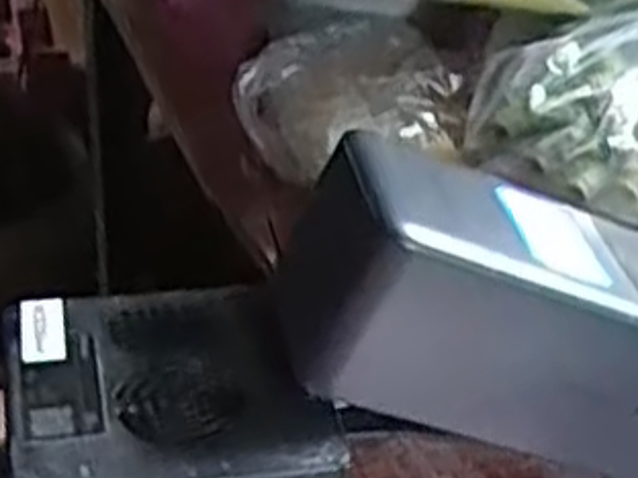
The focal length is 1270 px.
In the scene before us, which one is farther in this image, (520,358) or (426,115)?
(426,115)

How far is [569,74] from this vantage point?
0.422 m

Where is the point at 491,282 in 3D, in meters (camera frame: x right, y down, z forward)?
(0.039, 0.010, 0.289)

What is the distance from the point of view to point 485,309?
0.958 feet

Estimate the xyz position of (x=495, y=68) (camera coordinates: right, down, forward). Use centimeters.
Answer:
(6.0, -5.8, 43.4)

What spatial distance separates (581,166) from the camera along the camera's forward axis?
40.8cm

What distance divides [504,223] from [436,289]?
28 millimetres

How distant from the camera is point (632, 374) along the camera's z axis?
1.012ft

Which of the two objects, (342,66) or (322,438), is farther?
(342,66)

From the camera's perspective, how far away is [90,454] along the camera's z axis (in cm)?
28.4

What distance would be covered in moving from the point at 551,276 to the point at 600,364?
0.092 ft

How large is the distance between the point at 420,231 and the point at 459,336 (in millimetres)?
27

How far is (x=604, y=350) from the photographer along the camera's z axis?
30.4cm

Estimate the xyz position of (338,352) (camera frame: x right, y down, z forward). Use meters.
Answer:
(0.005, 0.026, 0.293)

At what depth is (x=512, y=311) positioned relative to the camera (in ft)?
0.967

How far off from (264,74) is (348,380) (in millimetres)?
217

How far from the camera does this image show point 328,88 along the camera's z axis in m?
0.488

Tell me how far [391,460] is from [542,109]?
13.4 cm

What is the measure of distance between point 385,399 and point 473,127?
159mm

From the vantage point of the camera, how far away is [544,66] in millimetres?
423
